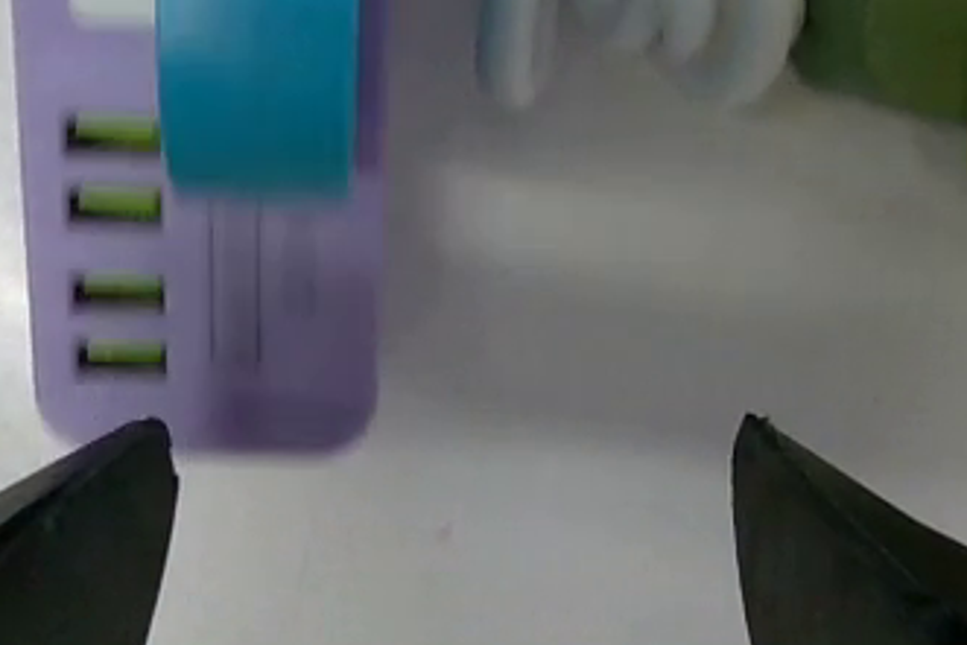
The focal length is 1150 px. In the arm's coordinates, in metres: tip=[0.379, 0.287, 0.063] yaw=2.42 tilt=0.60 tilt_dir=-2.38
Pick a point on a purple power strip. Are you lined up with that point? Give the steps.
Purple power strip: at (267, 328)
Spot straight below the gripper: (443, 342)
Error right in the picture ≈ -0.025 m
Error up in the picture ≈ 0.013 m
Picture right, in the arm's axes = (cos(yaw), sin(yaw)) = (cos(2.42), sin(2.42)) = (-0.751, 0.661)
Picture up, in the arm's axes = (-sin(yaw), cos(yaw)) = (-0.661, -0.751)
Move = error right × picture right + error up × picture up = -0.025 × (-0.751, 0.661) + 0.013 × (-0.661, -0.751) = (0.010, -0.026) m
New position = tip + move = (0.379, 0.287) + (0.010, -0.026) = (0.389, 0.261) m
Length of the move = √(0.010² + (-0.026)²) = 0.028 m
Lined up (within 0.02 m)? 0.028 ≥ 0.02, so no
